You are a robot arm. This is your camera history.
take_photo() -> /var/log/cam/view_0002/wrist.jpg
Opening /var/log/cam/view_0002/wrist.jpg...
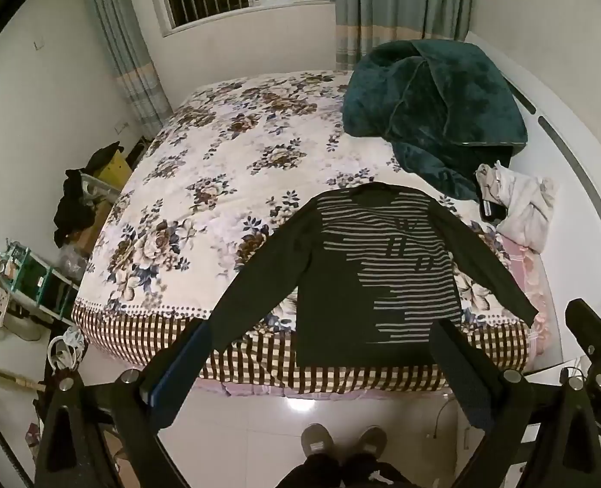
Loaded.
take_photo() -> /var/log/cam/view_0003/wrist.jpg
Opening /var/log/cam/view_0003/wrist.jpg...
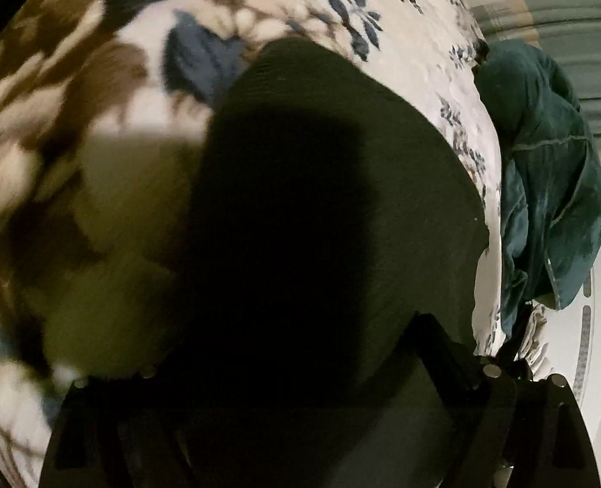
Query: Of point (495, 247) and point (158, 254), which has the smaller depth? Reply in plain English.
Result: Of point (495, 247) and point (158, 254), the lower depth value goes to point (158, 254).
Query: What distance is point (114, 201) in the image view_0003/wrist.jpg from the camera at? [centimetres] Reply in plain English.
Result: In camera coordinates, point (114, 201) in the image view_0003/wrist.jpg has a depth of 6.6 cm.
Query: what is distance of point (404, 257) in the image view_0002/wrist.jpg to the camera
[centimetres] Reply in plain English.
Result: The distance from the camera to point (404, 257) in the image view_0002/wrist.jpg is 75.9 cm.
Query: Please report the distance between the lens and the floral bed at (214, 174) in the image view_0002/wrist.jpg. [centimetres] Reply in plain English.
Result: In camera coordinates, the floral bed at (214, 174) in the image view_0002/wrist.jpg has a depth of 106.0 cm.
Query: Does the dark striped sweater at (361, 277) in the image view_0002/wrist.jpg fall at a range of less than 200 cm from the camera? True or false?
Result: True.
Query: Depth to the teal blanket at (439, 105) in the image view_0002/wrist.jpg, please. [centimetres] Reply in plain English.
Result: As far as I can tell, the teal blanket at (439, 105) in the image view_0002/wrist.jpg is 89.5 cm from the camera.
